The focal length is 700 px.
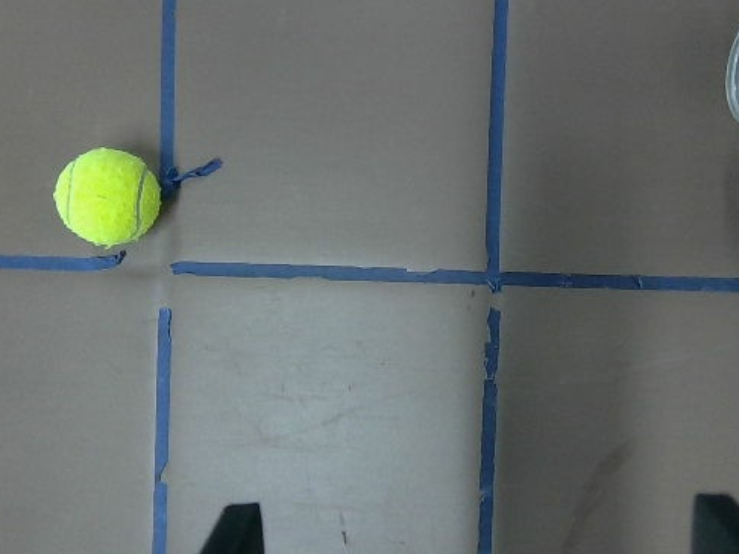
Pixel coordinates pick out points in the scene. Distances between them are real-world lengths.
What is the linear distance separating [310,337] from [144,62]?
23.3 cm

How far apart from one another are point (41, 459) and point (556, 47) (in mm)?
483

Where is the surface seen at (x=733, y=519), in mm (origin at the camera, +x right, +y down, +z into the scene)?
(68, 46, 128)

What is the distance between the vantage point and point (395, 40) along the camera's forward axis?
49.9 cm

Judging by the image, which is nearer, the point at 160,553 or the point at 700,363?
the point at 700,363

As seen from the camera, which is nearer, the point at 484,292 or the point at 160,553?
the point at 484,292

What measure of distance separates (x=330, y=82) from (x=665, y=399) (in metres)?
0.33

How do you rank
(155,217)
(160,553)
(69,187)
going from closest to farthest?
(69,187), (155,217), (160,553)

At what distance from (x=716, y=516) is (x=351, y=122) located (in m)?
0.41

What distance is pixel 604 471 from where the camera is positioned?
0.50 metres

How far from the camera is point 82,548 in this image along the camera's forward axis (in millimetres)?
545

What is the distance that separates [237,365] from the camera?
52.5 cm

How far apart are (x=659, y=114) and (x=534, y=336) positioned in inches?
7.10

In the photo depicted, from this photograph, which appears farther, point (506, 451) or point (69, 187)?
point (506, 451)

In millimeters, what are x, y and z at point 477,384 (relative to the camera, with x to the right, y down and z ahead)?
(78, 78, 506)

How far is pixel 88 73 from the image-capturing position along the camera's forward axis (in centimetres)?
52.4

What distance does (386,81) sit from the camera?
50.1 cm

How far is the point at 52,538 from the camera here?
21.56 inches

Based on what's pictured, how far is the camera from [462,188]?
19.66 inches

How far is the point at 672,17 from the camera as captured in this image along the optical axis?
0.48 meters

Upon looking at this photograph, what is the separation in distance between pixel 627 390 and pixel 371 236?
216 mm

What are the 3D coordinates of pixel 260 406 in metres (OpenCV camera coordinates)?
(-0.080, 0.094, 0.524)

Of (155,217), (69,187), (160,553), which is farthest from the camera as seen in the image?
(160,553)
